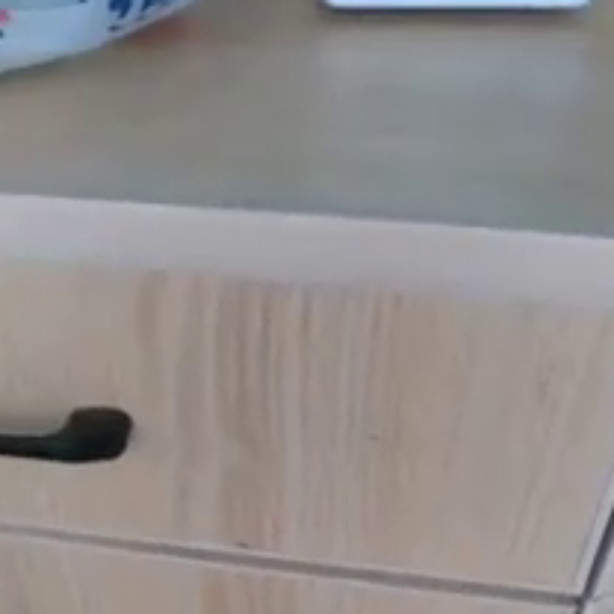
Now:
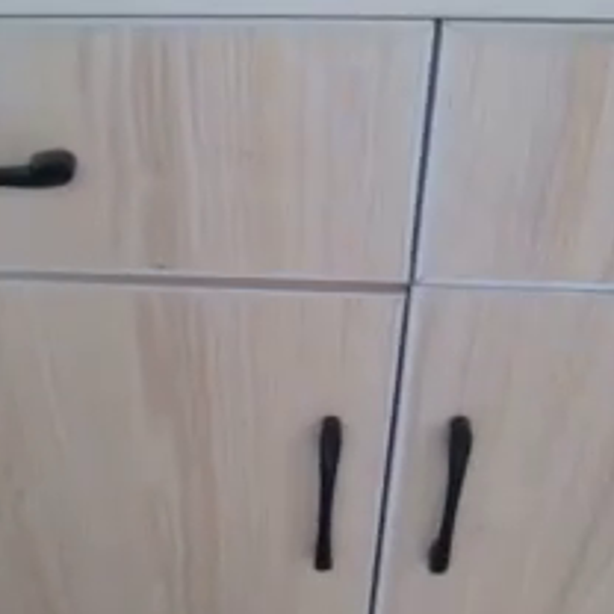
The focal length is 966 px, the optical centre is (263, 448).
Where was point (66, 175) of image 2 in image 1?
[117, 444]
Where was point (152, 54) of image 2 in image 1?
[248, 310]
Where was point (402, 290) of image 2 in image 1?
[572, 603]
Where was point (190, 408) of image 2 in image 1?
out of view
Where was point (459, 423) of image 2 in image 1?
out of view
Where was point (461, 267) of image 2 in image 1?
out of view
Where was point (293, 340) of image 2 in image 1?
out of view
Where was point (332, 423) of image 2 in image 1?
out of view
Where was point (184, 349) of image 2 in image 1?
out of view
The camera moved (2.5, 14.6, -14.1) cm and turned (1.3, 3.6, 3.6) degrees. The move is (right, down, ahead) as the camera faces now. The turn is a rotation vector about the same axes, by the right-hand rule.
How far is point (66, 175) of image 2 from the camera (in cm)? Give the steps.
Match in image 1: (117, 444)
Lens distortion: small
With the camera's turn undone = (117, 444) rotated by (-1.3, -3.6, -3.6) degrees = (55, 477)
Parallax in y = 477 - 175 = 302 px
Pixels from centre = 477 - 448 = 29 px
Depth = (focal length * move down - pixels from centre * move ahead) / parallax = (966 * 14.6 - 29 * (-14.1)) / 302 = (14103.6 - (-408.9)) / 302 = 14512.5 / 302 = 48.1 cm
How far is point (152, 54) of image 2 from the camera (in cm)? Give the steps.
Match in image 1: (248, 310)
Lens distortion: small
With the camera's turn undone = (248, 310) rotated by (-1.3, -3.6, -3.6) degrees = (179, 335)
Parallax in y = 335 - 54 = 281 px
Pixels from centre = 335 - 448 = -113 px
Depth = (focal length * move down - pixels from centre * move ahead) / parallax = (966 * 14.6 - (-113) * (-14.1)) / 281 = (14103.6 - 1593.3) / 281 = 12510.3 / 281 = 44.5 cm
